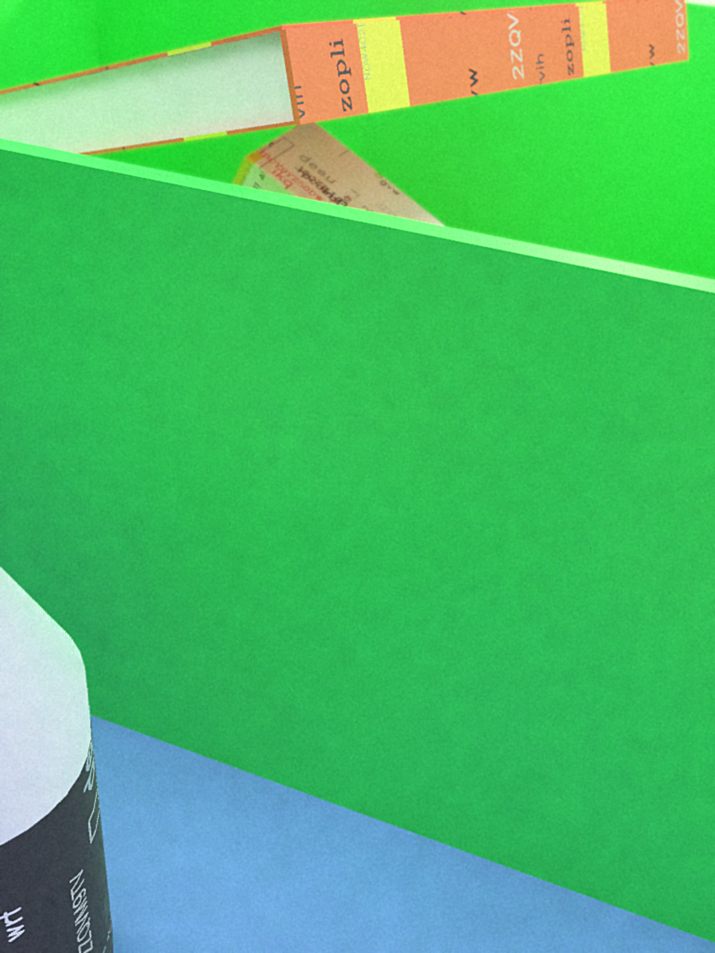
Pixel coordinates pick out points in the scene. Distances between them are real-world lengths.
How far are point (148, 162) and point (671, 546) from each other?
426 millimetres

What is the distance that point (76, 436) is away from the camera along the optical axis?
0.913 ft

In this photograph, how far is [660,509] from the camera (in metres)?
0.23

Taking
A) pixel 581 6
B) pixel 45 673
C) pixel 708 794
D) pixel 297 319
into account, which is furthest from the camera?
pixel 581 6

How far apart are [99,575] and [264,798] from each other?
0.08m

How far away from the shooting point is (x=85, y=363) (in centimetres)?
26.5

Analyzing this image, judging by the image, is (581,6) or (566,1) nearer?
(581,6)

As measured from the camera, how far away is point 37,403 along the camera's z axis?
27.8 cm

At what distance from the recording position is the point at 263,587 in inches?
11.02

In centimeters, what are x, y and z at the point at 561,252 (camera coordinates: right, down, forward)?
(3.9, -4.3, 21.1)

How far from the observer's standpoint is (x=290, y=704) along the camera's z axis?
11.73 inches

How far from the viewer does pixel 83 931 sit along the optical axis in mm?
227

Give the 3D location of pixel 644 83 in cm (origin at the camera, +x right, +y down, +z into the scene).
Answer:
(12.0, -16.5, 46.5)

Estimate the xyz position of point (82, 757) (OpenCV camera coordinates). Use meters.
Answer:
(-0.052, 0.053, 0.209)

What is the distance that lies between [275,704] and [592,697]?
0.09m

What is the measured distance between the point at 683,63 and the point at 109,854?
372mm

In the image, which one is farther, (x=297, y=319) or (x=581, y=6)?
(x=581, y=6)

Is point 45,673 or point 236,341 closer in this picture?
point 45,673

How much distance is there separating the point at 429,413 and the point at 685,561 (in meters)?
0.06

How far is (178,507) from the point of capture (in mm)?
277

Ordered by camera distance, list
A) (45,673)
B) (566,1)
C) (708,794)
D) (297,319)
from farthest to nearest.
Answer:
(566,1), (708,794), (297,319), (45,673)

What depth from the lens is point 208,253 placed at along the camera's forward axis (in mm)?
236

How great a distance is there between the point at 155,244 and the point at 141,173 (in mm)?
15
